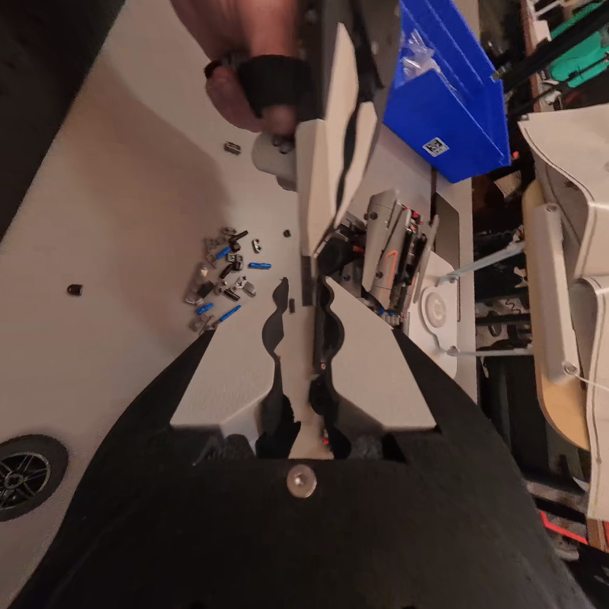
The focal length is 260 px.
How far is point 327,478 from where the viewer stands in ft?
0.164

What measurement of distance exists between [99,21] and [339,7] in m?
0.234

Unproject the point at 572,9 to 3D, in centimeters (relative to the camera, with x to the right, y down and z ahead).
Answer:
(210.1, -231.7, 200.4)

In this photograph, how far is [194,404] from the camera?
67 millimetres

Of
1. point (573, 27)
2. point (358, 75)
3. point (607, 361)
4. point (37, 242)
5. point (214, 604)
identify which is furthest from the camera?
point (573, 27)

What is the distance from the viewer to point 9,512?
14.5cm

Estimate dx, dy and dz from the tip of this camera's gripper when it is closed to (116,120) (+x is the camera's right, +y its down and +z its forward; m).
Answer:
(-0.159, -0.140, 0.063)

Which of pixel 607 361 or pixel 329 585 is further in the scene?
pixel 607 361

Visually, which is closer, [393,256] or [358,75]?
[358,75]

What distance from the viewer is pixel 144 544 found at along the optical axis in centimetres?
4.1

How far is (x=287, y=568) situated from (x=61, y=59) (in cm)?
31.9

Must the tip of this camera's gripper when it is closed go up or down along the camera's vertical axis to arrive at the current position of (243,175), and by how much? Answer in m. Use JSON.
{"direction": "up", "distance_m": 0.125}

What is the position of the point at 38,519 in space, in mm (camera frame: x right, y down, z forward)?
(-167, 134, 160)

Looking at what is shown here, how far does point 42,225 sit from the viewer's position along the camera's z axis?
18.0 centimetres

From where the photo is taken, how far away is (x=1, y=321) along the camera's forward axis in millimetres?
163

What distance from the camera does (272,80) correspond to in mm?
123

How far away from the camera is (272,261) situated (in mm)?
283

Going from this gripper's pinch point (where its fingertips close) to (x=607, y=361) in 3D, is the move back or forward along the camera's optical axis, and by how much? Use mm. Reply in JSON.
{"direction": "forward", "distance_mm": 107}

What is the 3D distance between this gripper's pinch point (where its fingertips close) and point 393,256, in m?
0.155

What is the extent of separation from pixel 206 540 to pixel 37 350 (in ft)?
0.678

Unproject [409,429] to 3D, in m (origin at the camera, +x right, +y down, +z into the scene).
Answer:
(0.026, 0.031, 0.063)

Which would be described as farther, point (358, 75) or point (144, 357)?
point (144, 357)

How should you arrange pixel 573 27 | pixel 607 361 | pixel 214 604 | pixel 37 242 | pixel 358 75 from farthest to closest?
pixel 573 27 → pixel 607 361 → pixel 37 242 → pixel 358 75 → pixel 214 604

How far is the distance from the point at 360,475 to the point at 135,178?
0.879 feet

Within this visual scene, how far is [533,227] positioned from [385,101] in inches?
10.88

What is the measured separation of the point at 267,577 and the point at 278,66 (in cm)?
17.4

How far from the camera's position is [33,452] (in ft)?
0.503
